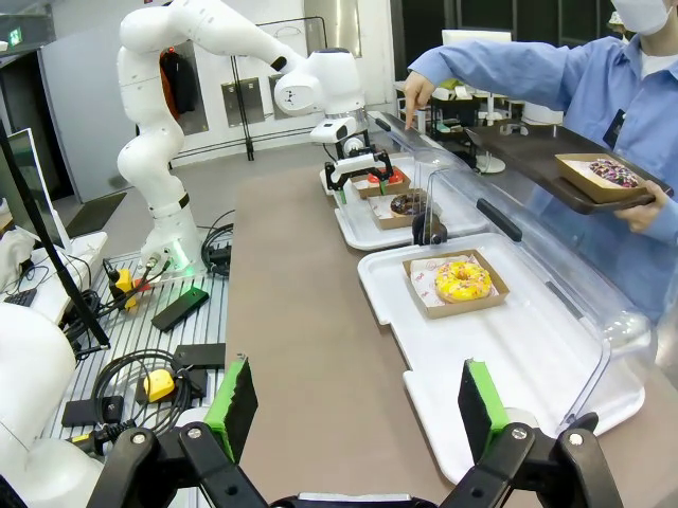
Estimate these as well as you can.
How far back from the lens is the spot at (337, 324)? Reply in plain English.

It's about 0.60 m away.

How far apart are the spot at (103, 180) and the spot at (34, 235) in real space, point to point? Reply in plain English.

That's roughly 3.27 m.

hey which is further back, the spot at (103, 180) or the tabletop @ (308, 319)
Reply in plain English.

Farther: the spot at (103, 180)

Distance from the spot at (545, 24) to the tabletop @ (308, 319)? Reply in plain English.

approx 5.06 m

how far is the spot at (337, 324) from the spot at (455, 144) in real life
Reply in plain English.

Close to 3.08 m.

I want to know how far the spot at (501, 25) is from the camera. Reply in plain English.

Depth: 3.65 m.

